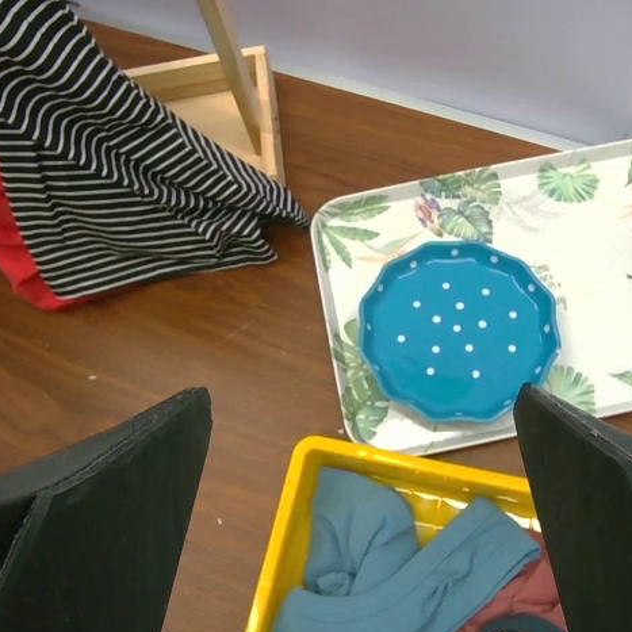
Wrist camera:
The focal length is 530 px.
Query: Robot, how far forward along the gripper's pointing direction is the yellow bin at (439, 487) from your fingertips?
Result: Around 11.8 cm
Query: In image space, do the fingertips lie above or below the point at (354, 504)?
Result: Above
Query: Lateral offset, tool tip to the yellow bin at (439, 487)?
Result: Right: 6.7 cm
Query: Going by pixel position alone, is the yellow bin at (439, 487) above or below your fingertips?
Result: Below
